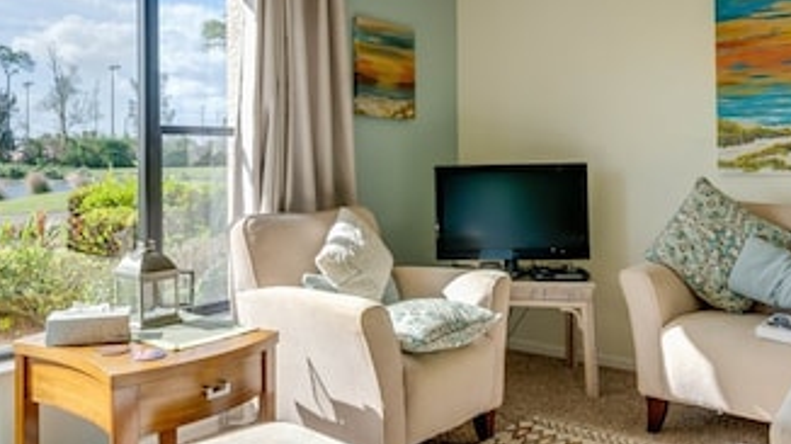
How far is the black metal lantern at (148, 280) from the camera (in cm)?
235.2
